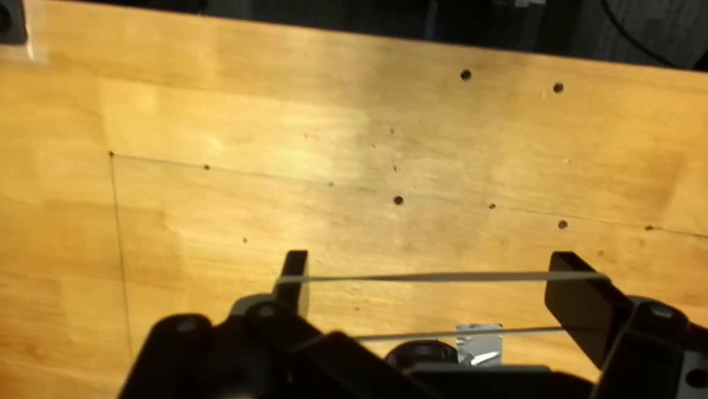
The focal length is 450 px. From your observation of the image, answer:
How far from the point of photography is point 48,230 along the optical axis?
1.631 ft

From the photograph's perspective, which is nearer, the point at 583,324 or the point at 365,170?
the point at 583,324

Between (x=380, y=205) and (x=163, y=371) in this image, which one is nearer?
(x=163, y=371)

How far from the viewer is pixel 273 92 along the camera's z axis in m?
0.416

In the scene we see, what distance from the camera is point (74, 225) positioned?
1.612 feet

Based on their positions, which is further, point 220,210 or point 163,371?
point 220,210

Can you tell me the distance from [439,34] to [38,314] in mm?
1081

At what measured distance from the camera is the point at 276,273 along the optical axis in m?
0.488

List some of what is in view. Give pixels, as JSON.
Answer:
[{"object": "pale rubber band", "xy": [440, 277]}]

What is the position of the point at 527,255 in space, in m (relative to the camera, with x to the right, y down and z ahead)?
(0.173, 0.056, 0.450)

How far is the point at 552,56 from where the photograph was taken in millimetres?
383

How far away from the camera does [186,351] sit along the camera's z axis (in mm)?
96

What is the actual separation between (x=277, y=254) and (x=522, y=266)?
25.4 centimetres

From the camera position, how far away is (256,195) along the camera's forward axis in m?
0.456

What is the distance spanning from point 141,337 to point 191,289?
0.103m

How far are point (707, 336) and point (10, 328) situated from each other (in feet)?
2.274

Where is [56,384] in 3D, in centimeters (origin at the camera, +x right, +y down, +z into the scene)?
(-39.2, 24.4, 58.3)

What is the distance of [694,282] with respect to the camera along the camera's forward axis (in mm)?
442
